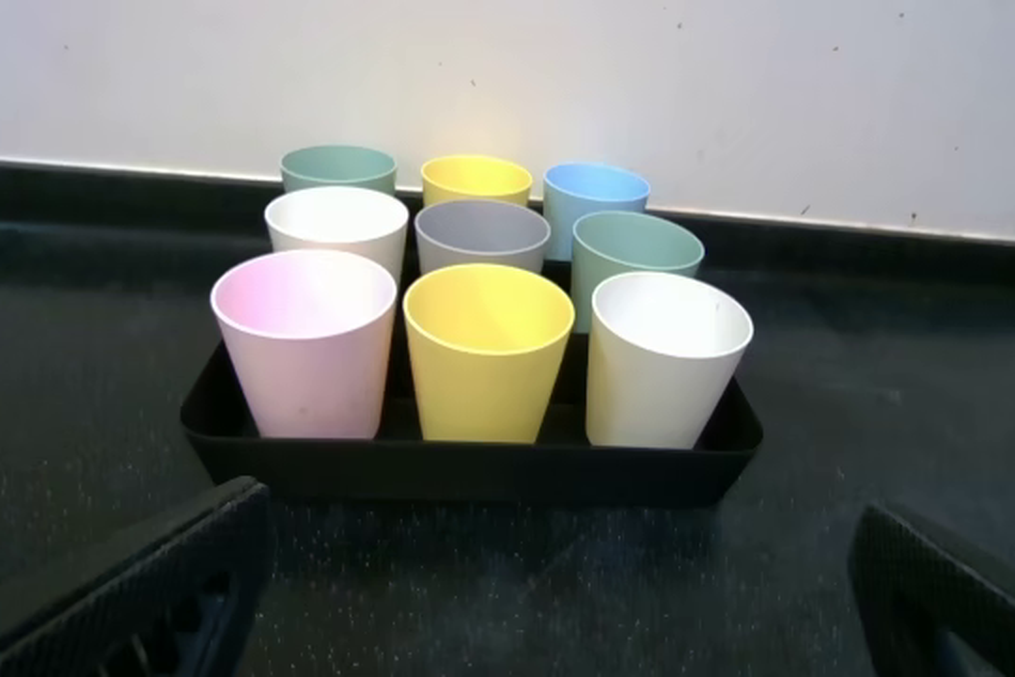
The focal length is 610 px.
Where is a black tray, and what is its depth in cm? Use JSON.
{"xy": [390, 469], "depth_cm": 26.4}
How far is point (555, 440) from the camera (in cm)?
32.1
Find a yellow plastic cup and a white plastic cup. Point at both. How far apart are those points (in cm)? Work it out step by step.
Yellow plastic cup: pixel (491, 316), depth ≈ 29.1 cm
White plastic cup: pixel (670, 335), depth ≈ 30.2 cm
Gap across the image ≈ 8.8 cm
Depth gap = 30.2 − 29.1 = 1.1 cm
Total distance = √(gap across the image² + depth gap²) = √(8.8² + 1.1²) = 8.9 cm
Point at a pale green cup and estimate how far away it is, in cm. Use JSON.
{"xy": [624, 241], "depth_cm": 36.5}
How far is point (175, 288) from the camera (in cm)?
41.0
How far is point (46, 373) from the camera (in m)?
0.329
